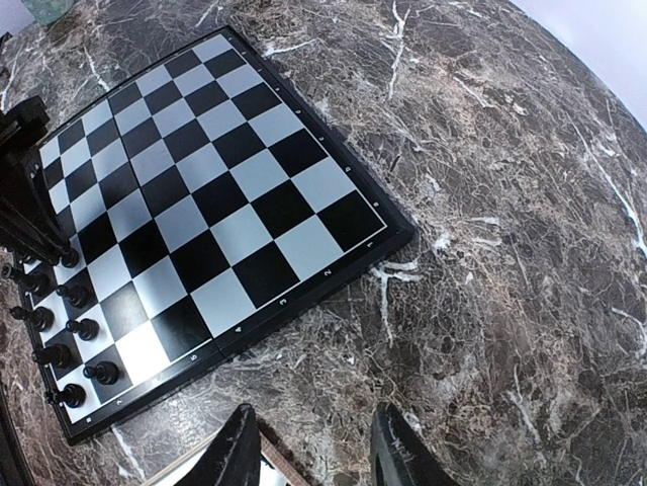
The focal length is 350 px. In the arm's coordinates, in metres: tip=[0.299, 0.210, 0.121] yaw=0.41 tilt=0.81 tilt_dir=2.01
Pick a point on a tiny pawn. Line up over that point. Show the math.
Tiny pawn: pixel (75, 294)
Where the gripper would land: (320, 394)
Offset right in the image ≈ -0.171 m
Offset up in the image ≈ 0.054 m
Image right, in the arm's axes = (cos(yaw), sin(yaw)) = (cos(0.41), sin(0.41)) = (0.917, 0.399)
Image up, in the arm's axes = (-sin(yaw), cos(yaw)) = (-0.399, 0.917)
Move = offset right * image right + offset up * image up = -0.171 * (0.917, 0.399) + 0.054 * (-0.399, 0.917) = (-0.178, -0.019) m
Goal = tip + move = (0.299, 0.210) + (-0.178, -0.019) = (0.121, 0.191) m
Distance to move = sqrt((-0.178)^2 + (-0.019)^2) = 0.179 m
Already lined up (within 0.02 m)? 0.179 >= 0.02, so no
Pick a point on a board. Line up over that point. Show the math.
Board: pixel (214, 210)
Where the gripper would land: (320, 394)
Offset right in the image ≈ -0.070 m
Offset up in the image ≈ 0.117 m
Image right, in the arm's axes = (cos(yaw), sin(yaw)) = (cos(0.41), sin(0.41)) = (0.917, 0.399)
Image up, in the arm's axes = (-sin(yaw), cos(yaw)) = (-0.399, 0.917)
Move = offset right * image right + offset up * image up = -0.070 * (0.917, 0.399) + 0.117 * (-0.399, 0.917) = (-0.111, 0.079) m
Goal = tip + move = (0.299, 0.210) + (-0.111, 0.079) = (0.188, 0.289) m
Distance to move = sqrt((-0.111)^2 + 0.079^2) = 0.136 m
Already lined up (within 0.02 m)? 0.136 >= 0.02, so no
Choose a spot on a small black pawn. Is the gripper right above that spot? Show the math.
Small black pawn: pixel (86, 329)
Where the gripper would land: (320, 394)
Offset right in the image ≈ -0.156 m
Offset up in the image ≈ 0.030 m
Image right, in the arm's axes = (cos(yaw), sin(yaw)) = (cos(0.41), sin(0.41)) = (0.917, 0.399)
Image up, in the arm's axes = (-sin(yaw), cos(yaw)) = (-0.399, 0.917)
Move = offset right * image right + offset up * image up = -0.156 * (0.917, 0.399) + 0.030 * (-0.399, 0.917) = (-0.155, -0.035) m
Goal = tip + move = (0.299, 0.210) + (-0.155, -0.035) = (0.144, 0.175) m
Distance to move = sqrt((-0.155)^2 + (-0.035)^2) = 0.159 m
Lined up (within 0.02 m)? 0.159 >= 0.02, so no
